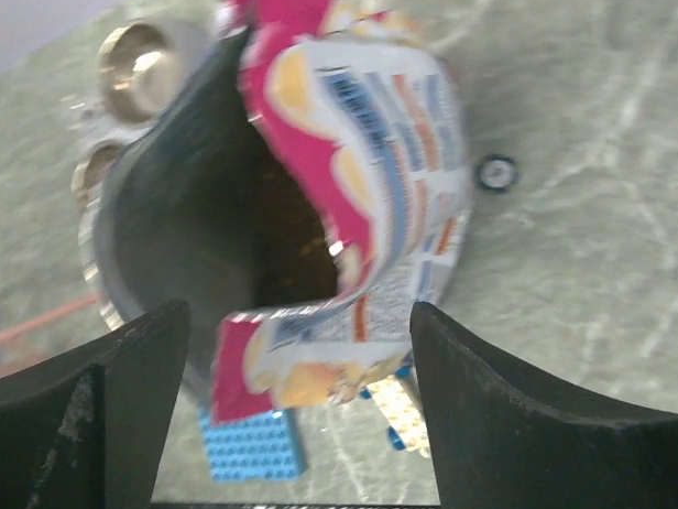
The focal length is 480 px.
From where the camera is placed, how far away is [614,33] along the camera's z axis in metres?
0.440

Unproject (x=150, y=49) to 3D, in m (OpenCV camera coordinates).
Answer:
(-0.243, -0.264, 0.596)

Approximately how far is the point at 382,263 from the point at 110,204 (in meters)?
0.162

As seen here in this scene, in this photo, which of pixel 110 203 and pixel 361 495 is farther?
pixel 361 495

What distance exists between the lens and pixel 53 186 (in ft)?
2.337

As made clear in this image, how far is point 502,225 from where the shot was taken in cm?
48.5

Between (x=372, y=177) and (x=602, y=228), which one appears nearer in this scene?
(x=372, y=177)

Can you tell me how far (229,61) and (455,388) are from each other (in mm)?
215

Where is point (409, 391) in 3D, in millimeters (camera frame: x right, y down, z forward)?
(74, 145, 511)

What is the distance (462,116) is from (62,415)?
0.481 m

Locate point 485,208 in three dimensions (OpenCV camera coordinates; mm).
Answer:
(148, -46, 490)

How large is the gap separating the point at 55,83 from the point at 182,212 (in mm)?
518

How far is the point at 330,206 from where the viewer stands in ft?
0.699

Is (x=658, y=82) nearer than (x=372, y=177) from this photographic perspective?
No

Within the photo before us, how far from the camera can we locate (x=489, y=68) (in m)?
0.479

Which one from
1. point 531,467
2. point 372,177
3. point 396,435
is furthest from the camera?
point 396,435

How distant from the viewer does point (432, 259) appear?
40.4 centimetres

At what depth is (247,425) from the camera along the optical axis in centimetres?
58.8

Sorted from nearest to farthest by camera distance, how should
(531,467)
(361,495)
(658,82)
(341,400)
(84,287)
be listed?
(531,467), (341,400), (658,82), (361,495), (84,287)

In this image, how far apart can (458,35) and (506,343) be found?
31.6cm

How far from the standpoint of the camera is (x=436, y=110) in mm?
326

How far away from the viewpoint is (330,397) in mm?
333

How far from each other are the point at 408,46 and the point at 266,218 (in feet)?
0.622
